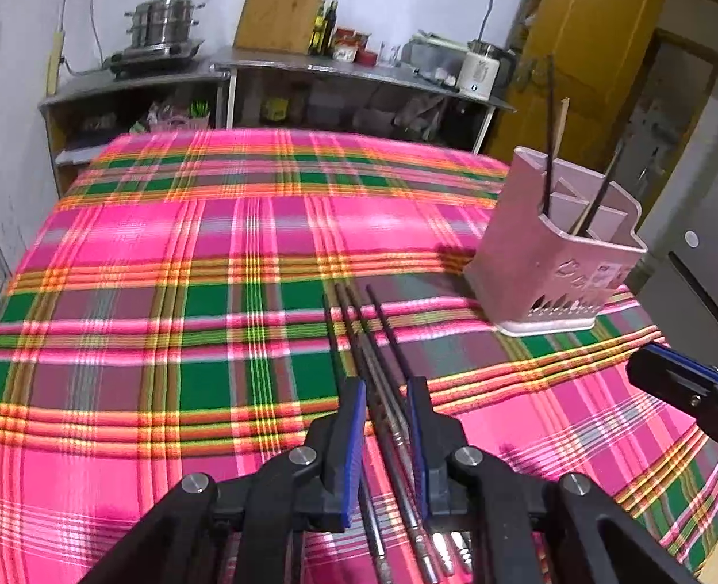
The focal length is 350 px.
Operator: Tell me how far into the scene pixel (89,366) sits, measured from the camera. (Unit: cm)
Robot: 19.5 cm
Operator: Straight-line distance, the plaid tablecloth at (162,251) to the yellow door at (594,38) (cm)?
Robot: 191.1 cm
Operator: Straight-line distance, pixel (393,571) to the counter at (277,66) (cm)?
Robot: 125.4 cm
Operator: At what distance from the camera does pixel (339,311) appear (cm)?
Robot: 28.1 cm
Operator: Pixel (637,120) — depth (cm)?
Robot: 240.2 cm
Operator: The yellow door at (594,38) or the plaid tablecloth at (162,251), which one's closer?
Robot: The plaid tablecloth
Operator: Is the counter at (277,66) at less than 200 cm from the camera? Write 1 for yes and 0 for no.
Robot: 1
